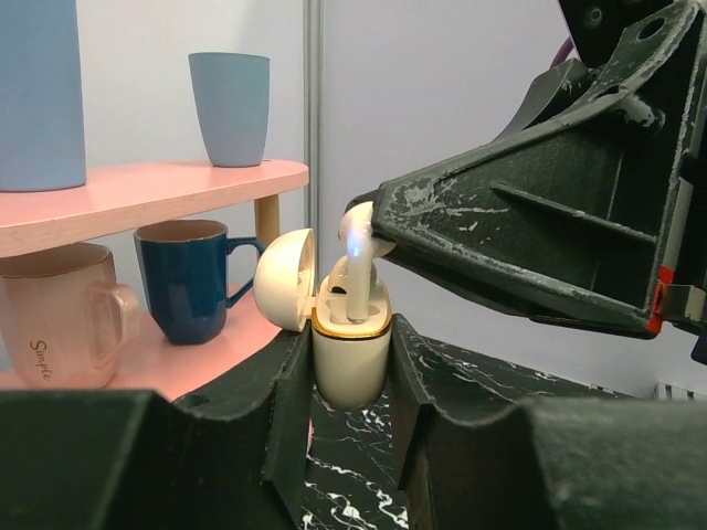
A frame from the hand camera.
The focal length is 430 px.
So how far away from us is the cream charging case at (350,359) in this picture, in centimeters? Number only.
11
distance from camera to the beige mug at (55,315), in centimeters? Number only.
30
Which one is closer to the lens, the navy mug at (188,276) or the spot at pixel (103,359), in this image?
spot at pixel (103,359)
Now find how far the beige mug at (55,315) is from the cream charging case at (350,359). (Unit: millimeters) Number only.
284
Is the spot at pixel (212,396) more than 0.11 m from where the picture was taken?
nope
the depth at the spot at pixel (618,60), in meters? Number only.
0.14
